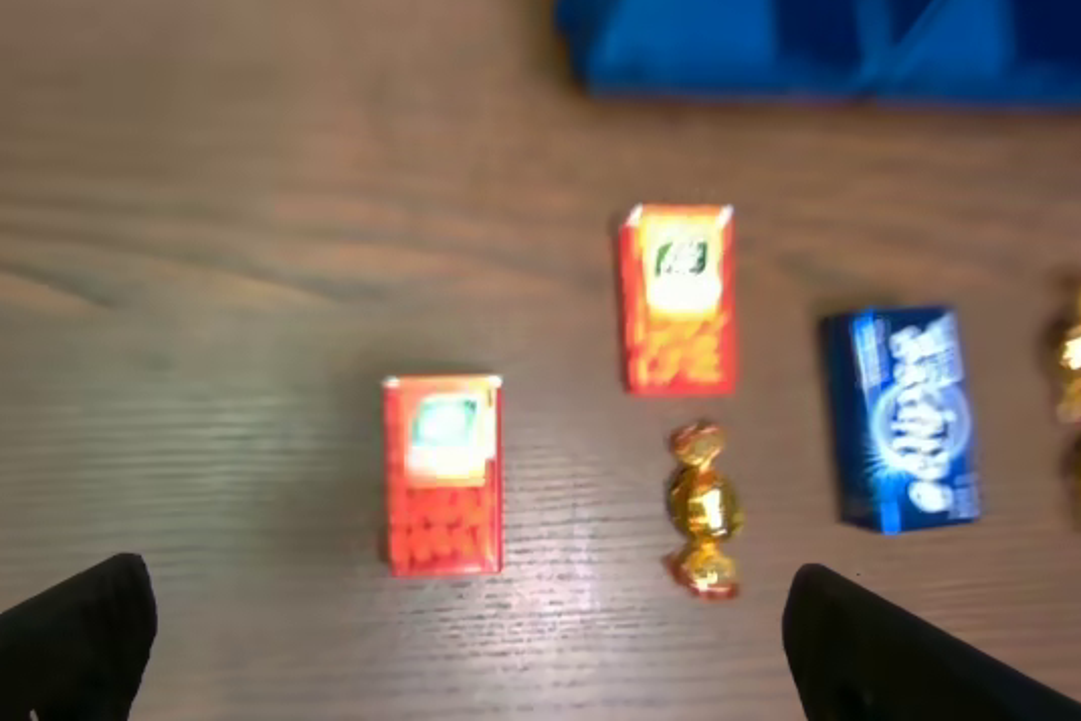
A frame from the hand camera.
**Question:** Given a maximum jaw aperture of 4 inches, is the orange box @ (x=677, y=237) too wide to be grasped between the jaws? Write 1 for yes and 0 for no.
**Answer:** 0

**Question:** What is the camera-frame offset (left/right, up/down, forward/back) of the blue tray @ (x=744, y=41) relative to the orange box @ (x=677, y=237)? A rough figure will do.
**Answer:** 1 inch right; 3 inches up; 0 inches forward

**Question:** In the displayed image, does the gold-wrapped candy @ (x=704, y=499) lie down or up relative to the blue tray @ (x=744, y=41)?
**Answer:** Down

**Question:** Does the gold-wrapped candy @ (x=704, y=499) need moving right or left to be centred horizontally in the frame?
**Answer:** Left

